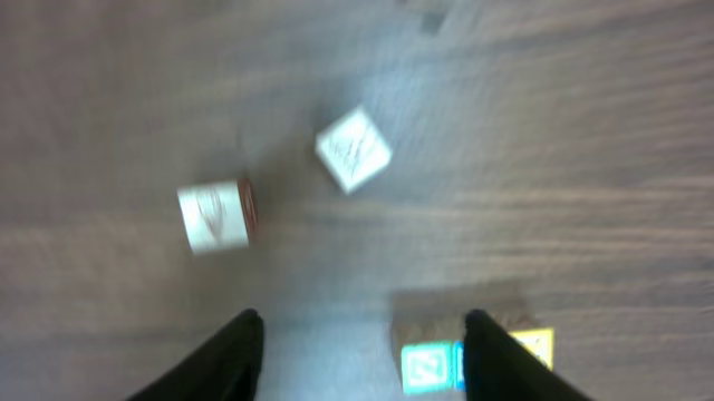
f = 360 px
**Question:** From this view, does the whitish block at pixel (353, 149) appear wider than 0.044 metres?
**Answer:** no

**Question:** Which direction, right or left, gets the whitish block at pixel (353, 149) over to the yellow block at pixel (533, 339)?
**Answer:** right

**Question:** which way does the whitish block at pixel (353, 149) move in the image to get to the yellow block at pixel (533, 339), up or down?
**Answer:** down

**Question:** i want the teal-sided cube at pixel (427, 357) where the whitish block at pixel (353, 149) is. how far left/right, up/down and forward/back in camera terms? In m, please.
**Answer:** 0.04 metres to the left, then 0.11 metres up, then 0.02 metres back

